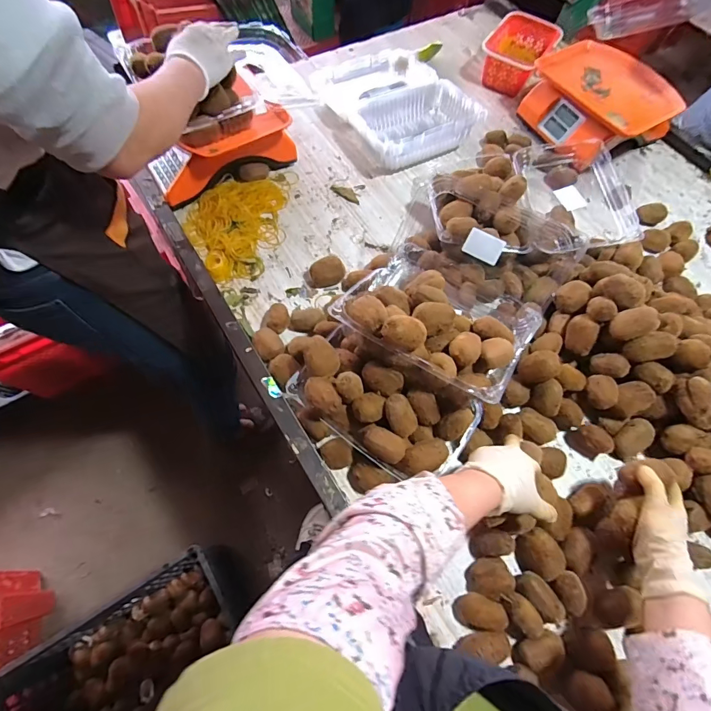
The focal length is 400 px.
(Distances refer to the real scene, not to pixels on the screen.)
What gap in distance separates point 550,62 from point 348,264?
720 millimetres

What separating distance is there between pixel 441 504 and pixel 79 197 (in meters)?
0.610

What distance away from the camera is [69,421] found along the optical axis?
1.272m

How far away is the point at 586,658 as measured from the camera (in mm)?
511

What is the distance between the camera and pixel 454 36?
1140 millimetres

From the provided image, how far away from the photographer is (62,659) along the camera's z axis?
1.056 metres

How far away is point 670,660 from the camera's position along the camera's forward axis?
0.385 meters

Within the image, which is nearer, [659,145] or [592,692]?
[592,692]

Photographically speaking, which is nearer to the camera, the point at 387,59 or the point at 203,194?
the point at 203,194

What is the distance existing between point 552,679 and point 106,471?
1.311m

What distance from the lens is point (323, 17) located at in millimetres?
1839

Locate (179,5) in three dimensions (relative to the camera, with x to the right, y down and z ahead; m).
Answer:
(-0.667, -1.332, 1.502)

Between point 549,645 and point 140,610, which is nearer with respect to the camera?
point 549,645

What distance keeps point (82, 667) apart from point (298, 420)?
1016mm

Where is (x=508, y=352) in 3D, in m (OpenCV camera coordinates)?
(0.219, -0.004, 0.565)

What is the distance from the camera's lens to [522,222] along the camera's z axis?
2.371 feet

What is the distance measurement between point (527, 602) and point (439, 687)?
1.204ft

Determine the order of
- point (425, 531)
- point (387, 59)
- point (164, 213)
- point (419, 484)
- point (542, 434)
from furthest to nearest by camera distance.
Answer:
point (387, 59) > point (164, 213) > point (542, 434) > point (419, 484) > point (425, 531)

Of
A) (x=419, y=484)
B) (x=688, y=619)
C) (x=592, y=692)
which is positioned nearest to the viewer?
(x=419, y=484)

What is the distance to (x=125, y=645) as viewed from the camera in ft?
3.451

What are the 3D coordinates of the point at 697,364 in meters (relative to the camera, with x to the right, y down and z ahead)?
(0.526, 0.014, 0.607)

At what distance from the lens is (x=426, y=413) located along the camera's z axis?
1.944ft

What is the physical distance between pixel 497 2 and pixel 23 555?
217.3cm
